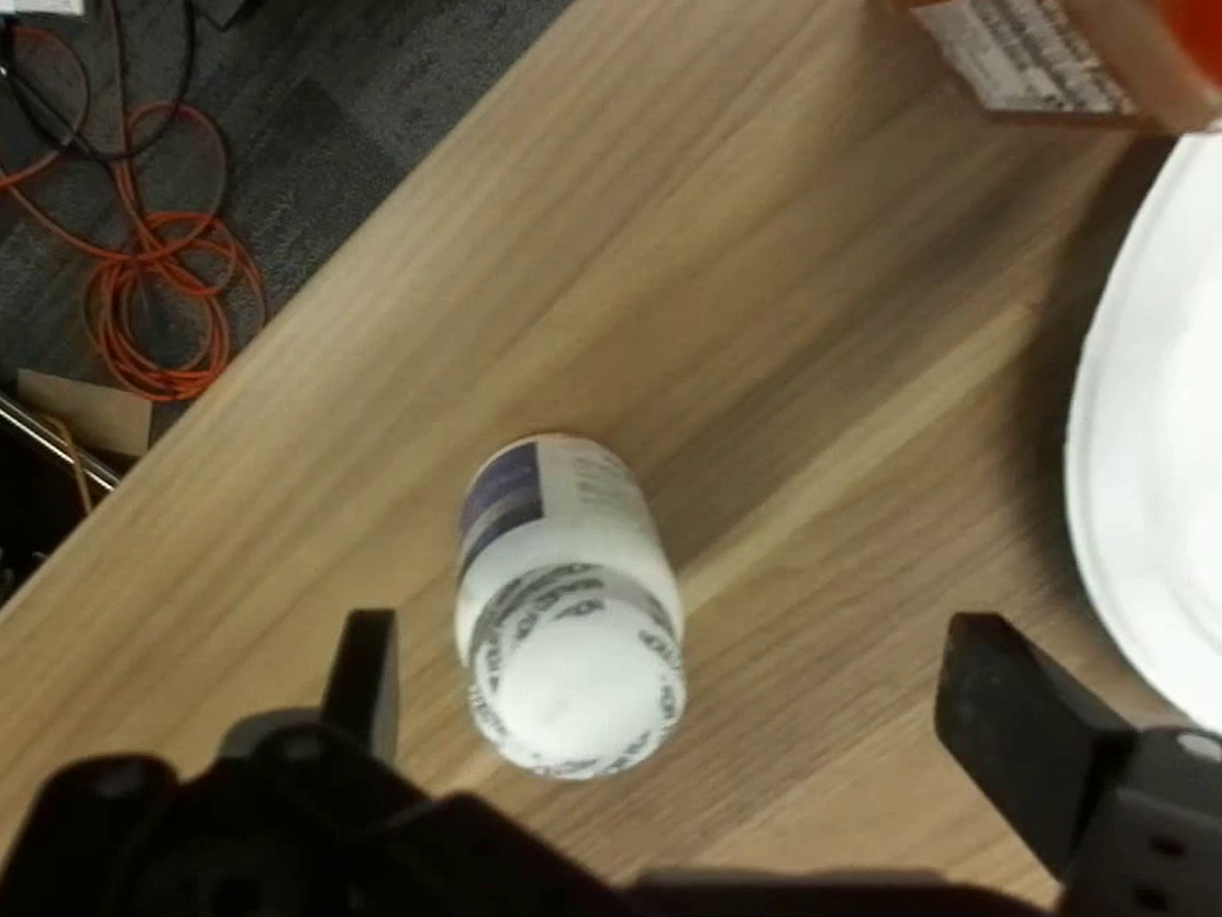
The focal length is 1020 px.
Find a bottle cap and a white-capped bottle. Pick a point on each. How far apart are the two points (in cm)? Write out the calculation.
Bottle cap: pixel (578, 682), depth ≈ 18.3 cm
White-capped bottle: pixel (571, 616), depth ≈ 17.8 cm
Offset in the image plane ≈ 1.3 cm
Depth offset = 18.3 - 17.8 = 0.5 cm
Total distance = sqrt(offset in the image plane^2 + depth offset^2) = sqrt(1.3^2 + 0.5^2) = 1.4 cm
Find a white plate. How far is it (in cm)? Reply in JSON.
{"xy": [1219, 384], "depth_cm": 24.2}
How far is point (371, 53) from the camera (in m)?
1.217
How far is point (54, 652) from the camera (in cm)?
27.9
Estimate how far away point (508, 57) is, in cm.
122.1
